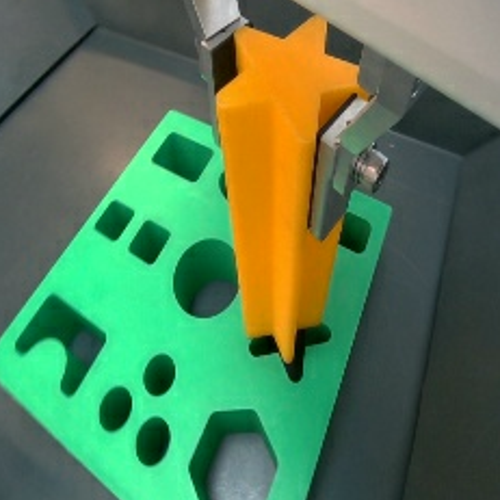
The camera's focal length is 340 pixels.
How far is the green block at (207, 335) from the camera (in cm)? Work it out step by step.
Actual size ≈ 23.0 cm
Edges: (55, 267), (336, 393)
Apparent size = √((336 - 55)² + (393 - 267)²) = 308 px
Depth = focal length · actual size / apparent size = 340 · 23.0 / 308 = 25.4 cm
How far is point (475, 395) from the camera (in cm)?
22.4
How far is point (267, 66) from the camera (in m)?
0.12
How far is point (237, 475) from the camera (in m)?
0.24
